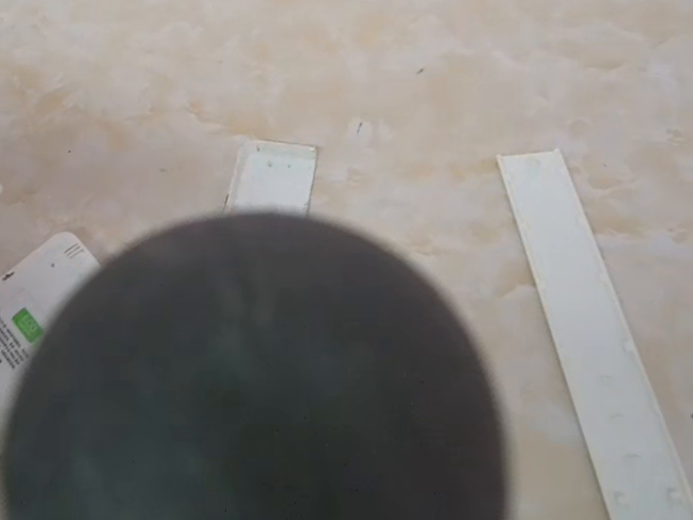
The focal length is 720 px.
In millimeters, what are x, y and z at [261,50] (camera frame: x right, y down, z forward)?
(-48, -109, 384)

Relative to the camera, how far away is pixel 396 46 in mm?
385

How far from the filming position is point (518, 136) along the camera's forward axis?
0.358 meters

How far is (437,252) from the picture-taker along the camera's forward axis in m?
0.327

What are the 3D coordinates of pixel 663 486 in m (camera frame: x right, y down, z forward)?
(0.106, 0.070, 0.283)

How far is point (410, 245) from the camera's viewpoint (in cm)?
32.8

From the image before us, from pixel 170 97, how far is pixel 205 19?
5.8 cm

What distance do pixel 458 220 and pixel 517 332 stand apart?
5.3 centimetres

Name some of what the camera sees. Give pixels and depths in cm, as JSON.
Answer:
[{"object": "long white strip", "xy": [596, 346], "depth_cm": 30.7}]

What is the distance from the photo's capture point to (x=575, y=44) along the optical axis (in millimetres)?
388

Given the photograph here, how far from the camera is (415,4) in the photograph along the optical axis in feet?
1.316

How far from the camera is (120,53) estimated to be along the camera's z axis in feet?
1.252

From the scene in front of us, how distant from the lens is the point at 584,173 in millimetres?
348

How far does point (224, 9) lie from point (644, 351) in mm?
264
